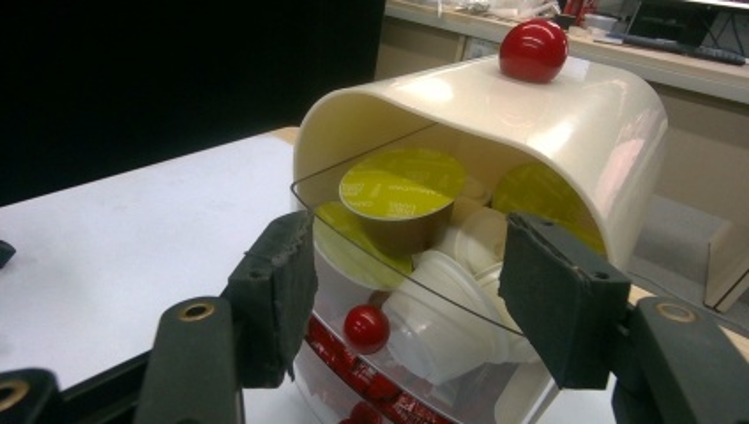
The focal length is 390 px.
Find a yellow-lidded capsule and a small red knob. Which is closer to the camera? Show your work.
Yellow-lidded capsule: pixel (401, 189), depth: about 15.8 cm
Small red knob: pixel (366, 325), depth: about 13.3 cm
Compare the depths: 13.3 < 15.8
Closer: small red knob
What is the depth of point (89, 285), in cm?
31.0
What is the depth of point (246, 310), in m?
0.07
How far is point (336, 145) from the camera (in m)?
0.17
